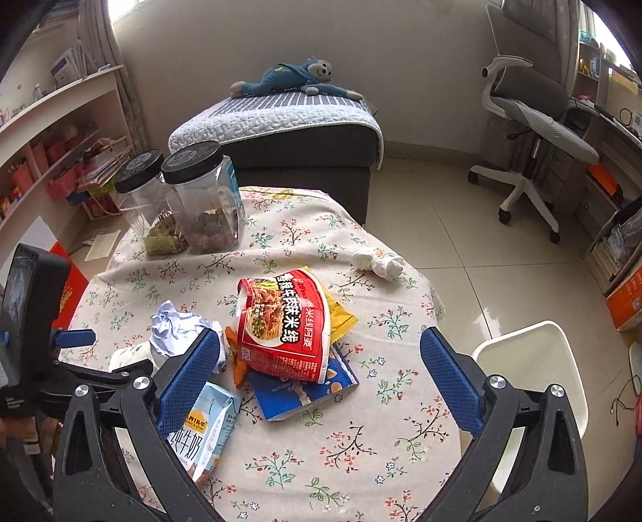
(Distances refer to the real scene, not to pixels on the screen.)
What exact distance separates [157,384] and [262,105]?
0.707 metres

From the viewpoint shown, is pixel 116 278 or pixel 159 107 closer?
pixel 116 278

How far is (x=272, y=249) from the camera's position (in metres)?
0.357

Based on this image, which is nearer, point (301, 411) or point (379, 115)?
point (301, 411)

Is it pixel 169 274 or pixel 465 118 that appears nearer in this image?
pixel 169 274

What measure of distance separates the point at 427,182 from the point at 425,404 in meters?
1.028

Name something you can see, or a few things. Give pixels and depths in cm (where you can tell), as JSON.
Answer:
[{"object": "red snack bag", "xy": [285, 321], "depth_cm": 22.3}, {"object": "white bin", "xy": [534, 386]}, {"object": "daybed", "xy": [281, 121], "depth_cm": 50.6}, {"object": "office chair", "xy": [534, 121]}, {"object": "milk carton", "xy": [205, 430], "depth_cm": 18.5}]

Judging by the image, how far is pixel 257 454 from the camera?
0.189 metres

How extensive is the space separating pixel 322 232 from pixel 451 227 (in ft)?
2.096

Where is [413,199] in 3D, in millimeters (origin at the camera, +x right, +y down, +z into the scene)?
(366, -251, 923)

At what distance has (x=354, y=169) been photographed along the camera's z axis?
599 millimetres

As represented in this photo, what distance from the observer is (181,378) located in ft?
0.241

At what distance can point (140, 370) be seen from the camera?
0.157 metres

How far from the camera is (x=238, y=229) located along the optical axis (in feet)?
1.257

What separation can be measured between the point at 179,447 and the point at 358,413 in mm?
191

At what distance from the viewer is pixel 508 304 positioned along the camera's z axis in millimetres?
589

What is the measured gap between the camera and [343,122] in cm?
49.1

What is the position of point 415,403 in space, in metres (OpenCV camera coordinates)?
(0.102, 0.152, 0.223)
